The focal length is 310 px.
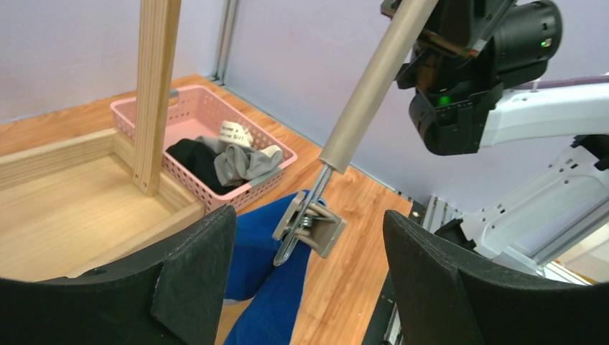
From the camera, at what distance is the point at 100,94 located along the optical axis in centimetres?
66.4

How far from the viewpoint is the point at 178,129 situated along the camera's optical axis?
678 mm

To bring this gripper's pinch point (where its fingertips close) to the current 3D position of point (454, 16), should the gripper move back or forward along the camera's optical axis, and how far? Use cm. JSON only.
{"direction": "forward", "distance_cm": 3.9}

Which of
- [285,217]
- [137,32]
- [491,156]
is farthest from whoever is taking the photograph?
[491,156]

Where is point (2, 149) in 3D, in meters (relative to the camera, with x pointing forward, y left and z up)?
(0.496, 0.497, 0.043)

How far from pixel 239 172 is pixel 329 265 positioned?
8.88 inches

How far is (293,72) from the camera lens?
2.831ft

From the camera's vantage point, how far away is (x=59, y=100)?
596 millimetres

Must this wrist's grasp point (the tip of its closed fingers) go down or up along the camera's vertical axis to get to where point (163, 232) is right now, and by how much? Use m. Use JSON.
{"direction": "down", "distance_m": 0.062}

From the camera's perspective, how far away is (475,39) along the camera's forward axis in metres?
0.203

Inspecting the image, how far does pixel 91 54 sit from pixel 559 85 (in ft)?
2.499

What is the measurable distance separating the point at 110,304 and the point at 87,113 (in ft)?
2.347

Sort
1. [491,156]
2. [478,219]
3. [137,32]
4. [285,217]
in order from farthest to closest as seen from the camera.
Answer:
[491,156]
[137,32]
[478,219]
[285,217]

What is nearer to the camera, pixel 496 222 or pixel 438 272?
pixel 438 272

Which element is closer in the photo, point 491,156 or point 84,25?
point 84,25

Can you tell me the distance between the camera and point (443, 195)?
827 mm

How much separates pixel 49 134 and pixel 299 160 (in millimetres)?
487

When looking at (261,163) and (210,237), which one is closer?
(210,237)

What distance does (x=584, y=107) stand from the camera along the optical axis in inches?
12.62

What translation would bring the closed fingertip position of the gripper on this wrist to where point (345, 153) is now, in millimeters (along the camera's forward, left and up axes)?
(-4, -17, 29)

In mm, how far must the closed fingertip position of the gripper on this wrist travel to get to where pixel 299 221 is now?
21

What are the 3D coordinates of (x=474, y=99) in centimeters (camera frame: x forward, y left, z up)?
(30.6, -16.3, 7.5)

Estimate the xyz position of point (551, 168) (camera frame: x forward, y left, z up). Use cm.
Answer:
(41.5, -32.7, 1.0)

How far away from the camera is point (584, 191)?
38.5 cm

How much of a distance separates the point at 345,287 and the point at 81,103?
64.5 cm

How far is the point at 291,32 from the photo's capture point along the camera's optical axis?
81.5cm

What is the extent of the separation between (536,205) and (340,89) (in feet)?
1.767
